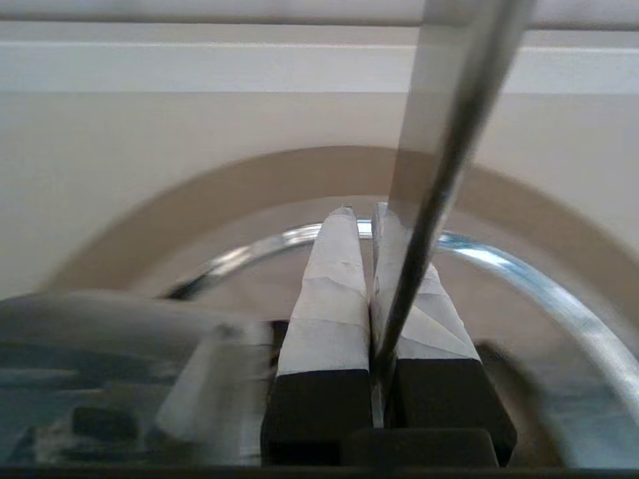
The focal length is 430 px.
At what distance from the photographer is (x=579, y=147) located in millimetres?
247

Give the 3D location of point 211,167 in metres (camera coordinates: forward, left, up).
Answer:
(0.224, 0.055, 0.037)

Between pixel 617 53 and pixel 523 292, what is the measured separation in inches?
6.47

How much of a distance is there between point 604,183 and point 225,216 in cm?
20.6

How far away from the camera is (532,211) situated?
0.732 ft

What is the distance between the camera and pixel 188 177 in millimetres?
220

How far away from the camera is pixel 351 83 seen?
0.25 meters

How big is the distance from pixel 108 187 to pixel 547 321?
0.22 meters

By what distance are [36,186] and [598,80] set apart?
0.32 m

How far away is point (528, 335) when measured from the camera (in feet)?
0.63

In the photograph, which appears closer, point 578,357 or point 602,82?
point 578,357

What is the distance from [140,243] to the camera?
0.20 metres

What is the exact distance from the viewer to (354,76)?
25.1 cm

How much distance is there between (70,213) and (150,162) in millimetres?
45

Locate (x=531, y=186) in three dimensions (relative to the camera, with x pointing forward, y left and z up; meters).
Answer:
(0.232, -0.115, 0.029)

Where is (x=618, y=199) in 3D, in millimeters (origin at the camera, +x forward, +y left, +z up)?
(231, -162, 22)

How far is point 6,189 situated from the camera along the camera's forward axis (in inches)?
8.36

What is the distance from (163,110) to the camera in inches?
9.58

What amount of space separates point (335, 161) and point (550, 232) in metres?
0.12
